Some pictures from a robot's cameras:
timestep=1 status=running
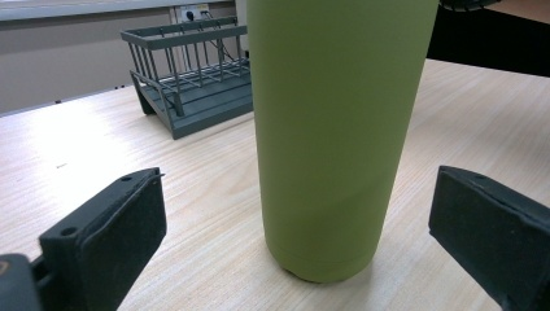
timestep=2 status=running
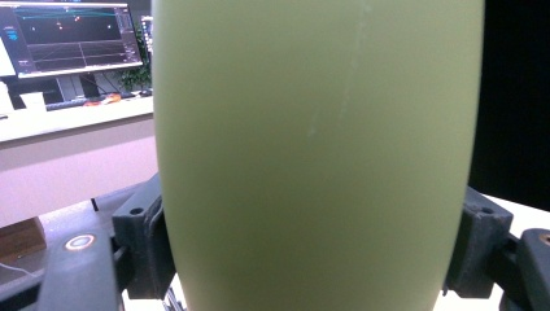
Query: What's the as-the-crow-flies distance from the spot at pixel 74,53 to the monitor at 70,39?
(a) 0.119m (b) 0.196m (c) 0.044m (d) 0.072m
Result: d
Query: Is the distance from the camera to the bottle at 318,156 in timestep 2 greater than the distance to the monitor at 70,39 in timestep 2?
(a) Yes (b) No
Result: b
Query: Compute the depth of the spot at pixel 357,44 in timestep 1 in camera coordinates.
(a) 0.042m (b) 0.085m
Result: b
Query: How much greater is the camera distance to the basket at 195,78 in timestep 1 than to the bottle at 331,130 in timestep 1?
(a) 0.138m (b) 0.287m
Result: b
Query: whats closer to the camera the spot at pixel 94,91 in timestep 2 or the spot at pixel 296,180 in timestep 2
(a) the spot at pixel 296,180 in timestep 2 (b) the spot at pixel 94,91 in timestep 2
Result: a
